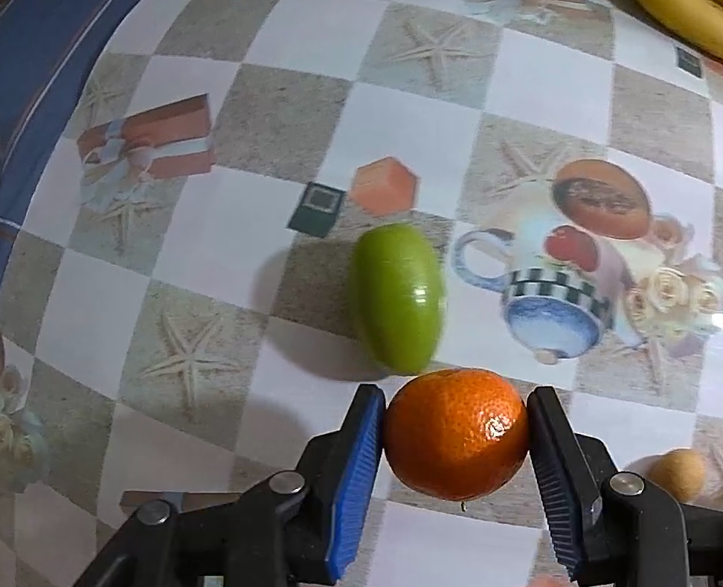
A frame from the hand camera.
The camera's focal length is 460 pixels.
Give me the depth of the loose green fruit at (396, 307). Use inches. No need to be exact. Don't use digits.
Six inches
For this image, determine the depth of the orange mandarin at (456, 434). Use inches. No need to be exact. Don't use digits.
Four inches
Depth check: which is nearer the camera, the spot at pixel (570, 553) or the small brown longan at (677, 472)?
The spot at pixel (570, 553)
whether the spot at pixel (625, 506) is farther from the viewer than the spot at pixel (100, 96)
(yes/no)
No
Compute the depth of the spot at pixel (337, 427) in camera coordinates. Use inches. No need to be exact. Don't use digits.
Seven inches
